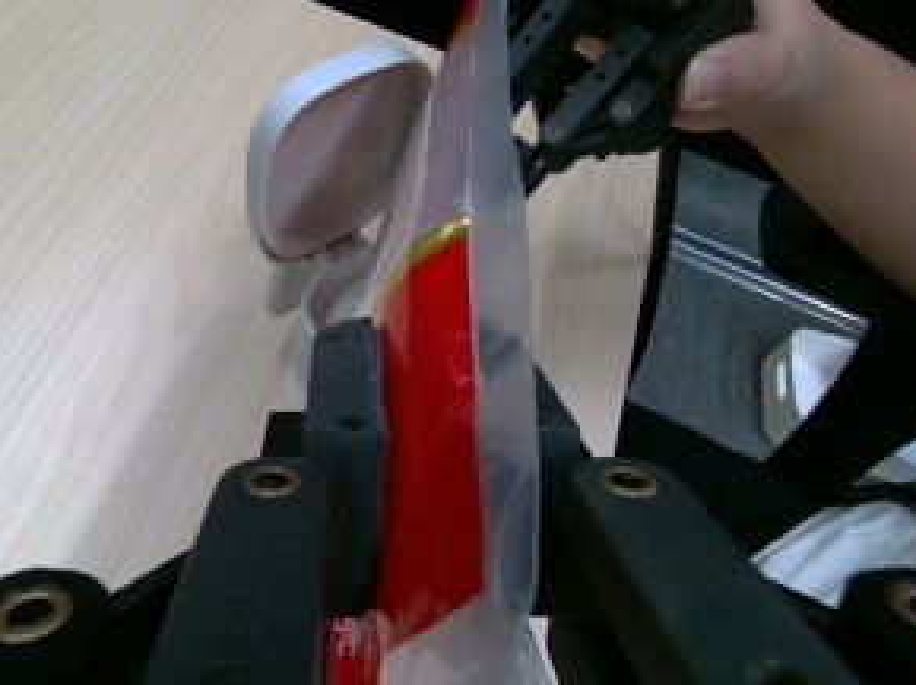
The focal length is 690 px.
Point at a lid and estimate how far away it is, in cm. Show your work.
Location: (337, 115)
Endpoints: (282, 259), (364, 50)
Size in pixels = sqrt((364 - 282)^2 + (259 - 50)^2) = 225 px
True size: about 7.9 cm
Distance from the camera = focal length * true size / size in pixels = 690 * 7.9 / 225 = 24.2 cm
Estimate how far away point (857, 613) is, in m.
0.060
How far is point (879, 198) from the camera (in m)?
0.319
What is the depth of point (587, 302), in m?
0.424
